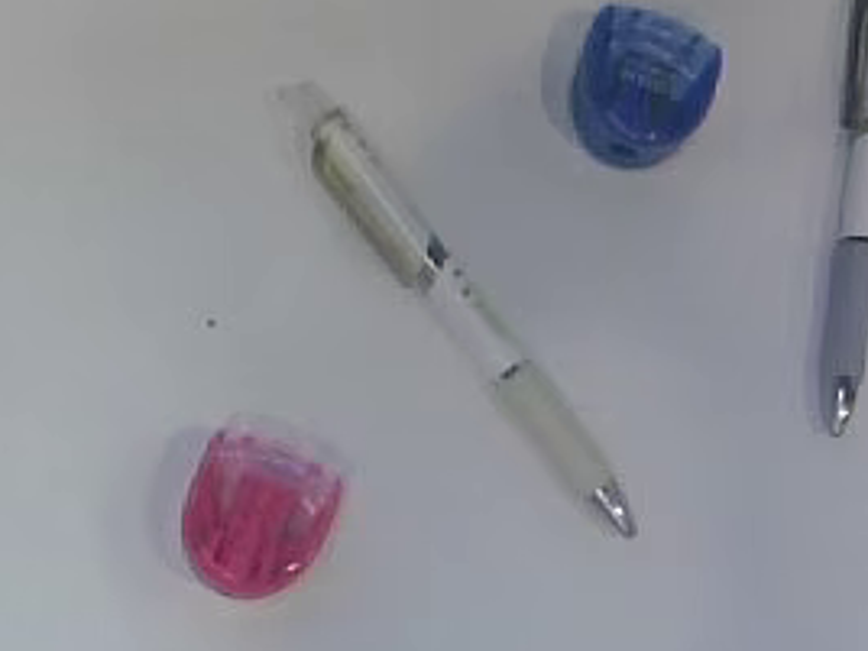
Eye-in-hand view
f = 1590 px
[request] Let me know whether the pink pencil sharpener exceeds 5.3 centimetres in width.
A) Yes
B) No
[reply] B) No
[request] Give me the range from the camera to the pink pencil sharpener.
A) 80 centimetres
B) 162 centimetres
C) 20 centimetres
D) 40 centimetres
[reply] D) 40 centimetres
